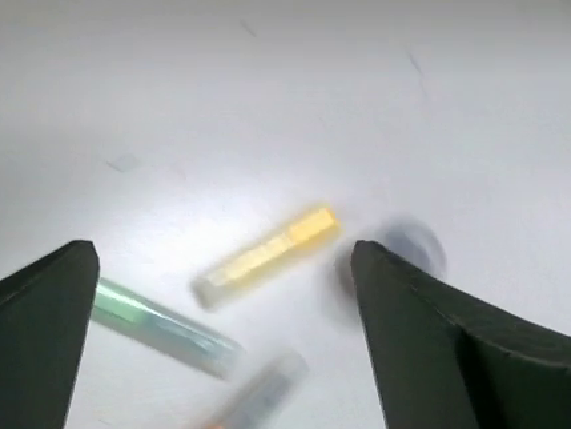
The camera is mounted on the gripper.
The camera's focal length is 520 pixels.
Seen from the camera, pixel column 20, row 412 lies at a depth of 0.099 m.
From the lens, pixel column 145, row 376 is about 0.338 m away.
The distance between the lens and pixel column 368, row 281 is 0.138 m.
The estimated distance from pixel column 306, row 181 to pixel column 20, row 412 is 0.339 m.
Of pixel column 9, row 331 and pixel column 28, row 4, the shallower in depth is pixel column 9, row 331.
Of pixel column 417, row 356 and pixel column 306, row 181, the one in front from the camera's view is pixel column 417, row 356.
